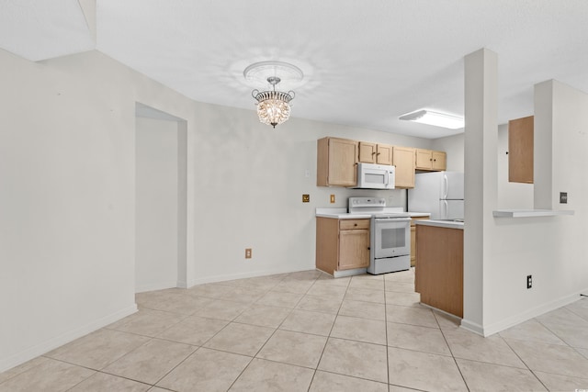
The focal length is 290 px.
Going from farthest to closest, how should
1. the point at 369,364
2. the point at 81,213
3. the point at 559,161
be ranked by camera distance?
the point at 559,161, the point at 81,213, the point at 369,364

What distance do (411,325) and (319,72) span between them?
2378 mm

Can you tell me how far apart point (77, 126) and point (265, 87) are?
171cm

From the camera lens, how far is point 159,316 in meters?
2.57

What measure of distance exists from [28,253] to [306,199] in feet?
10.0

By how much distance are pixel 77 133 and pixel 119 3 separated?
1023 mm

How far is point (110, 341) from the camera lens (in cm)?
212

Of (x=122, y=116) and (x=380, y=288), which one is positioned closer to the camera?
(x=122, y=116)

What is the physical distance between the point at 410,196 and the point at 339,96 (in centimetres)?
271

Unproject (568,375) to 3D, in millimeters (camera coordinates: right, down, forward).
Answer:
(1624, 1066, 1690)

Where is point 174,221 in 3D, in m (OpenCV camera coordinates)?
(-1.43, 0.31, 3.41)

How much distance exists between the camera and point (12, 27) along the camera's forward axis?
1527 millimetres

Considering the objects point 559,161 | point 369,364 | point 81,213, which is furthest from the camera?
point 559,161

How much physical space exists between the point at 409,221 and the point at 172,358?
352 cm

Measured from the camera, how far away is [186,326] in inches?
93.2

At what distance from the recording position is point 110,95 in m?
2.46

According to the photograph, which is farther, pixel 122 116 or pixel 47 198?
pixel 122 116

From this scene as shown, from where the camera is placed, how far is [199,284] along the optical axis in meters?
3.48

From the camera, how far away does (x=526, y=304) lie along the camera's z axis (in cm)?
251

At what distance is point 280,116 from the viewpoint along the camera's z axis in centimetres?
259

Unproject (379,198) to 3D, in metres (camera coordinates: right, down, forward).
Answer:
(1.45, 0.05, 4.81)

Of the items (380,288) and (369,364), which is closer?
(369,364)

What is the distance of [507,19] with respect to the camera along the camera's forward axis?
1861 mm
